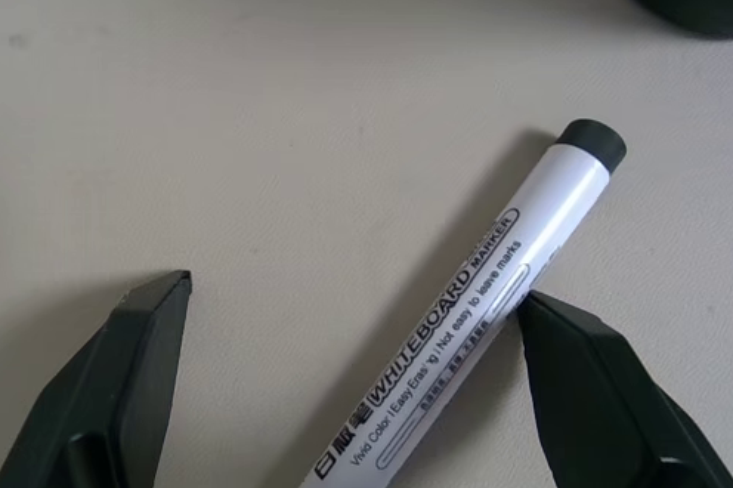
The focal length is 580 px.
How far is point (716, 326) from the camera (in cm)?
11.9
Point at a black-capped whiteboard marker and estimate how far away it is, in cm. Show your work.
Pixel: (452, 343)
Endpoints: (424, 317), (479, 357)
Apparent size = sqrt((479 - 424)**2 + (357 - 317)**2) = 68 px
True size ~ 1.3 cm
Depth = focal length * true size / apparent size = 580 * 1.3 / 68 = 11.1 cm
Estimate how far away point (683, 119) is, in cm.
12.1
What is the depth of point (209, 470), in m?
0.119
